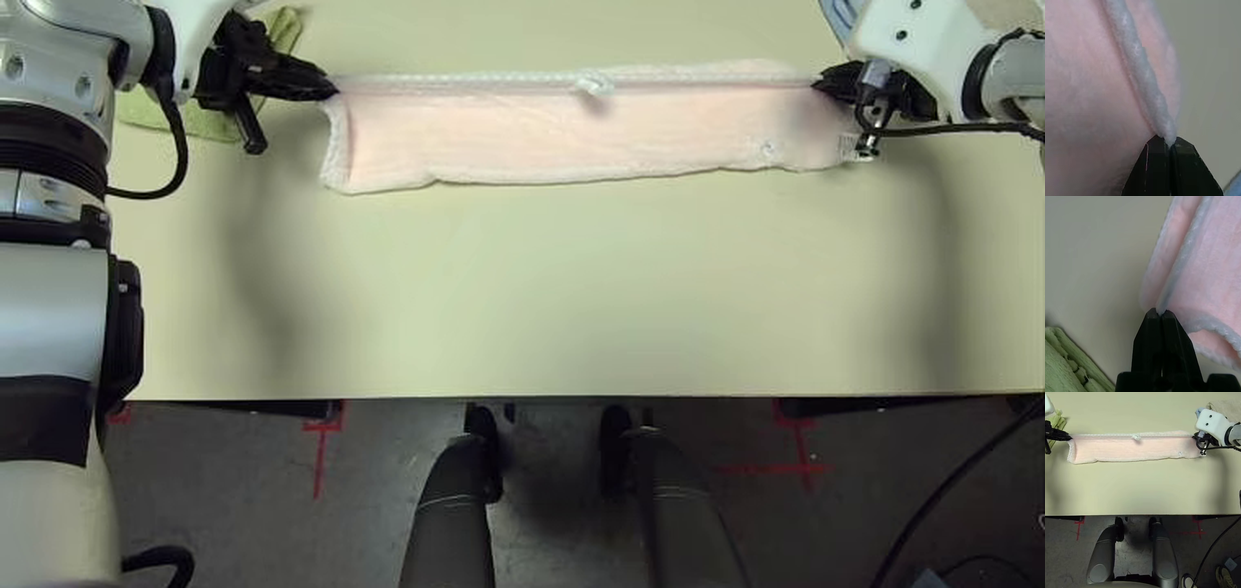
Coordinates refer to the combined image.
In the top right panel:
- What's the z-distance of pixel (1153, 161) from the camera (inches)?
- That's 4.0 inches.
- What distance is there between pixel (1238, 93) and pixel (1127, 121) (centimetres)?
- That's roughly 10.7 centimetres.
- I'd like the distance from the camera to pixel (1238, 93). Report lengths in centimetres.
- It's roughly 20.5 centimetres from the lens.
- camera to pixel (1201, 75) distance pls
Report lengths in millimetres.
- It's 185 millimetres away.
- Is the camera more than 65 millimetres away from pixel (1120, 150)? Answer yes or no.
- Yes.
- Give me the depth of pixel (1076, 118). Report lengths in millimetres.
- I'd say 128 millimetres.
